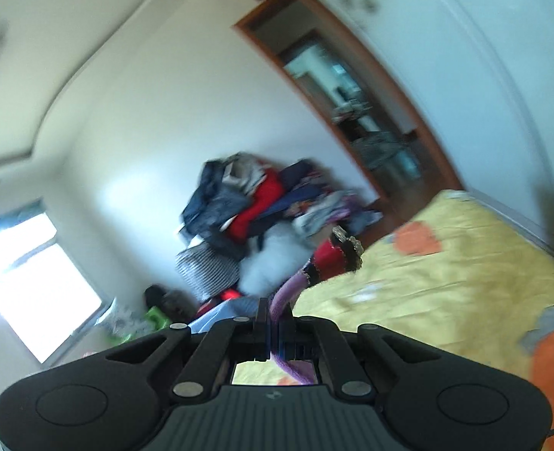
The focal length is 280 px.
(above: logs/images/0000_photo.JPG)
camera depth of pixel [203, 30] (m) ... 2.13
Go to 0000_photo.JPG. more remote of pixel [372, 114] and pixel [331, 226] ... pixel [372, 114]
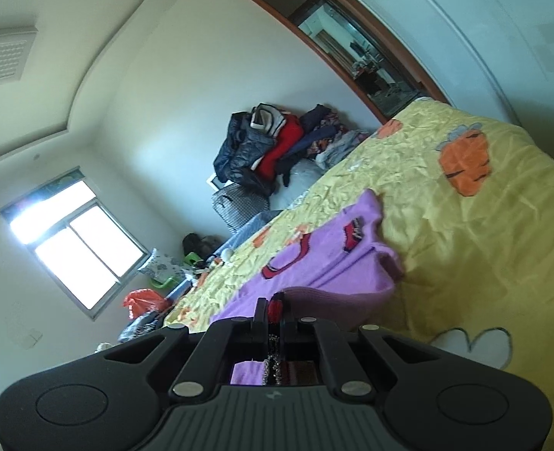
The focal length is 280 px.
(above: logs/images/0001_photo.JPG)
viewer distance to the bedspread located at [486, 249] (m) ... 0.21
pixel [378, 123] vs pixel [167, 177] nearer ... pixel [378, 123]
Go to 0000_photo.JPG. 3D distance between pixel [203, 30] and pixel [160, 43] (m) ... 0.45
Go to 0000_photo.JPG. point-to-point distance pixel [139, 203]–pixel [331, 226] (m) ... 1.98
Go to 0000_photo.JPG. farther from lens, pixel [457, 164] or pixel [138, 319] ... pixel [138, 319]
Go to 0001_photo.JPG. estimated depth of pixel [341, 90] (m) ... 2.42
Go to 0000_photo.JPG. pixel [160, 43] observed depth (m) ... 2.19
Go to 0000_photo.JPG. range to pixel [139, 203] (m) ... 2.79
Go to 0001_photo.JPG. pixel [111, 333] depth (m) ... 2.24
